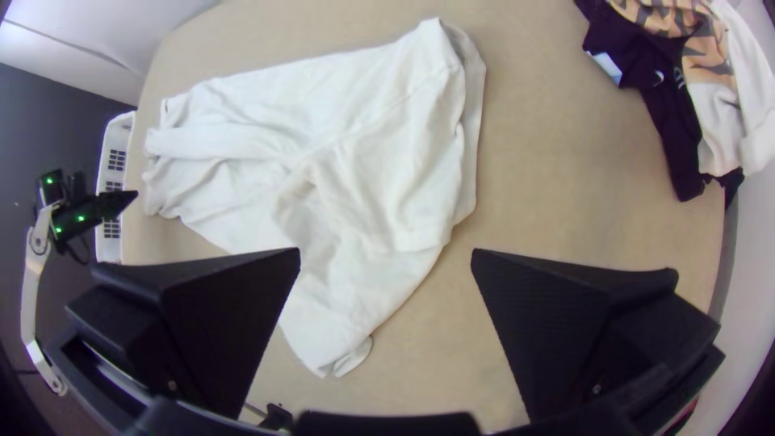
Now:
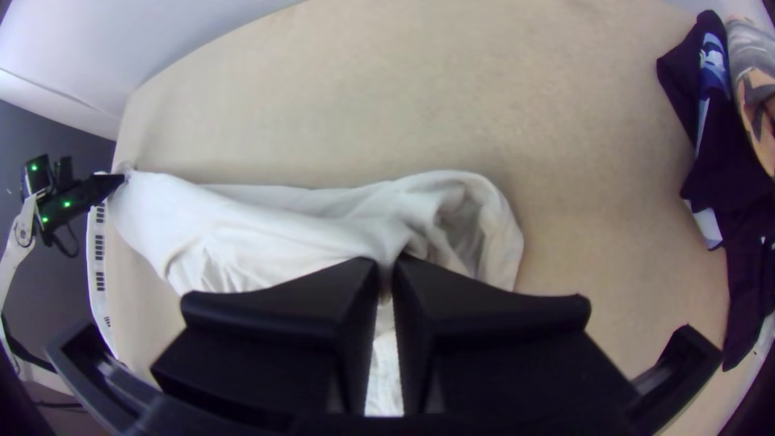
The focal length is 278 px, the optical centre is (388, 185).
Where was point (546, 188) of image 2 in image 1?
[497, 45]
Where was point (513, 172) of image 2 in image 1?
[478, 37]
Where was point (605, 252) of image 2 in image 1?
[538, 77]
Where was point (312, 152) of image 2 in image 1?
[360, 34]
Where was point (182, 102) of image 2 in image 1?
[236, 26]
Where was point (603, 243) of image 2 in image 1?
[536, 73]
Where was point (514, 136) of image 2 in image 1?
[478, 22]
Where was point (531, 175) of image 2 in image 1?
[488, 39]
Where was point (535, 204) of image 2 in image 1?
[491, 52]
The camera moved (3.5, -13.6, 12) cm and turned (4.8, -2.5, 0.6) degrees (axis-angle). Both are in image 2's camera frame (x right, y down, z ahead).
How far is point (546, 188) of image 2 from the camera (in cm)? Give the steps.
Same point in image 1: (497, 45)
Lens distortion: too large to triangulate
Depth ≈ 14.9 cm
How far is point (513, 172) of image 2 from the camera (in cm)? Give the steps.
Same point in image 1: (478, 37)
Lens distortion: too large to triangulate
Depth ≈ 15.8 cm
